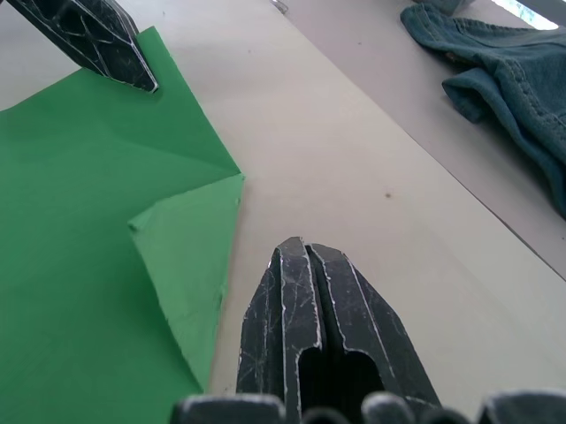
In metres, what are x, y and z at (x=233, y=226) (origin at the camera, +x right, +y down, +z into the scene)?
(-0.023, 0.008, 0.165)

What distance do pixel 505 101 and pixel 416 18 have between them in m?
0.18

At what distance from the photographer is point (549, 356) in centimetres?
17.8

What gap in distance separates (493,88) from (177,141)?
263 mm

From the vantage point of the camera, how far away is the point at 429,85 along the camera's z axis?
0.34m

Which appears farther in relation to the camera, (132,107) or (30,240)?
(132,107)

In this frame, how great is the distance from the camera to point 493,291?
0.19 metres

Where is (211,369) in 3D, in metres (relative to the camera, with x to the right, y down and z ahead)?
(-0.025, 0.056, 0.121)

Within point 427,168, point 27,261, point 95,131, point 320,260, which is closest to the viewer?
point 320,260

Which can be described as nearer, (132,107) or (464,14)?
(132,107)

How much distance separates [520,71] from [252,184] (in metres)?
0.27

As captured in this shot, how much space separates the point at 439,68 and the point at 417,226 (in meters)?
0.24

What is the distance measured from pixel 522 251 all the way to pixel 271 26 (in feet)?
0.92

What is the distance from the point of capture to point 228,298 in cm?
14.0

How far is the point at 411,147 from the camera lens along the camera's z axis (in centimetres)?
26.2

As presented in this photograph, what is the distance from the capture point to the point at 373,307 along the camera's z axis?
0.07m

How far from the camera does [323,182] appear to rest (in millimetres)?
210

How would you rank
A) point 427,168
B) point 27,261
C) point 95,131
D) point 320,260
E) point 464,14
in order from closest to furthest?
1. point 320,260
2. point 27,261
3. point 95,131
4. point 427,168
5. point 464,14

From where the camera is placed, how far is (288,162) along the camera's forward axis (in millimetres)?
212

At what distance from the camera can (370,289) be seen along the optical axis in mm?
71

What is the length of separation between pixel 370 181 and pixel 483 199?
0.306 ft

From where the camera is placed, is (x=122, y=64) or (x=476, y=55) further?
(x=476, y=55)

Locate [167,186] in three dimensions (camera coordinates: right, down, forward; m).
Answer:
(-0.050, -0.010, 0.152)
